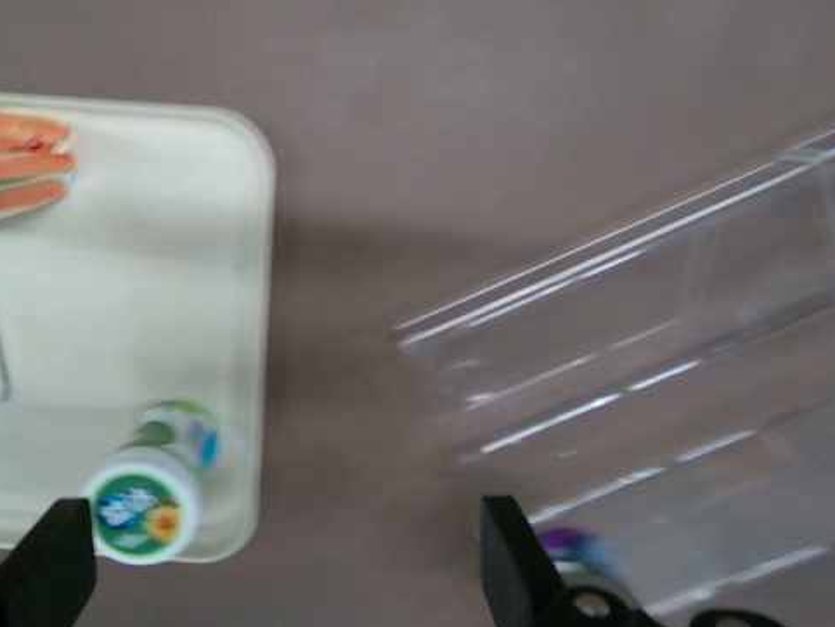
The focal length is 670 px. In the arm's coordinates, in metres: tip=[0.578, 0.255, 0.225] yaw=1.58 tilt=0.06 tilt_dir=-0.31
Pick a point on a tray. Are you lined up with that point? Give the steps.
Tray: pixel (125, 290)
Where the gripper would land: (327, 292)
Error right in the picture ≈ -0.116 m
Error up in the picture ≈ 0.004 m
Picture right, in the arm's axes = (cos(yaw), sin(yaw)) = (cos(1.58), sin(1.58)) = (-0.009, 1.000)
Picture up, in the arm's axes = (-sin(yaw), cos(yaw)) = (-1.000, -0.009)
Move = error right × picture right + error up × picture up = -0.116 × (-0.009, 1.000) + 0.004 × (-1.000, -0.009) = (-0.003, -0.116) m
Target = tip + move = (0.578, 0.255) + (-0.003, -0.116) = (0.575, 0.139) m
Length of the move = √((-0.003)² + (-0.116)²) = 0.116 m
Lined up (within 0.02 m)? 0.116 ≥ 0.02, so no
